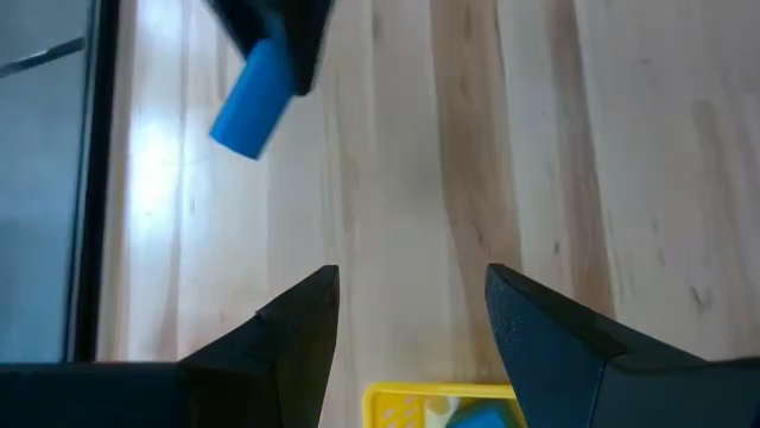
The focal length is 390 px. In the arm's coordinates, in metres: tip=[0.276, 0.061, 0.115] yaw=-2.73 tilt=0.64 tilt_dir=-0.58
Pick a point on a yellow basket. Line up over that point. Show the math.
Yellow basket: at (392, 400)
Where the gripper would land: (483, 284)
Error right in the image ≈ -0.041 m
Error up in the image ≈ -0.057 m
Image right, in the arm's axes = (cos(yaw), sin(yaw)) = (cos(-2.73), sin(-2.73)) = (-0.916, -0.400)
Image up, in the arm's axes = (-sin(yaw), cos(yaw)) = (0.400, -0.916)
Move = error right * image right + error up * image up = -0.041 * (-0.916, -0.400) + (-0.057) * (0.400, -0.916) = (0.015, 0.069) m
Goal = tip + move = (0.276, 0.061) + (0.015, 0.069) = (0.291, 0.130) m
Distance to move = sqrt(0.015^2 + 0.069^2) = 0.071 m
Lined up to begin with (within 0.02 m)? 0.071 >= 0.02, so no
